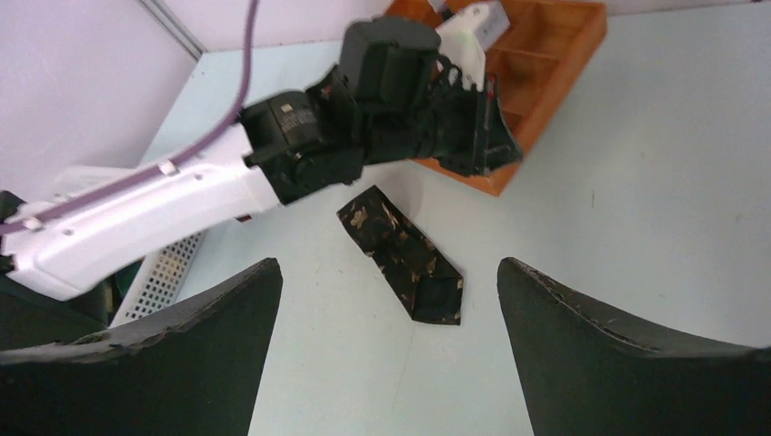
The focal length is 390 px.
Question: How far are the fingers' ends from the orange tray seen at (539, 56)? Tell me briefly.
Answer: 427 mm away.

